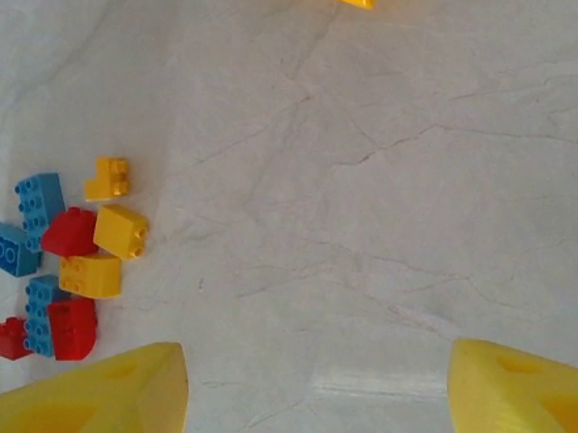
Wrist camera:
With 12 o'clock as straight ahead, which is closer to the direction of the small yellow lego located at (93,277) for a viewer in front of the camera looking back at it: 9 o'clock or 3 o'clock? -> 3 o'clock
The arm must reach the small yellow lego located at (93,277), starting from the blue brick located at (3,247); which direction across the image is that, right or left? -> right
